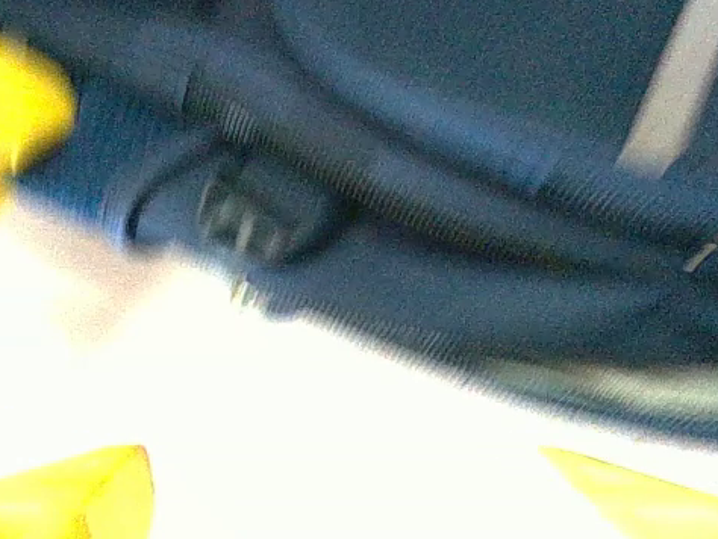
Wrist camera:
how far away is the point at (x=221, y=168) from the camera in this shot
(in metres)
About 0.162m

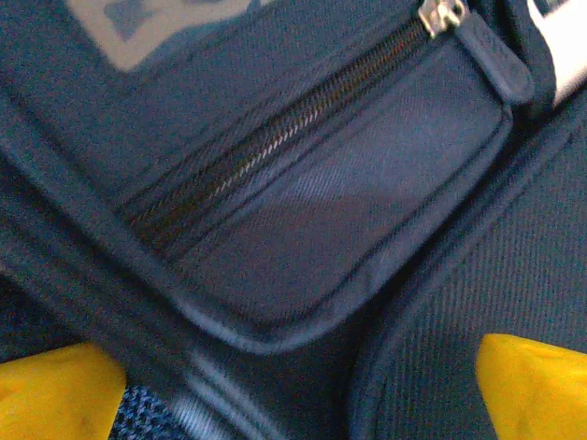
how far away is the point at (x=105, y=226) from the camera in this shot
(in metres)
About 0.079m

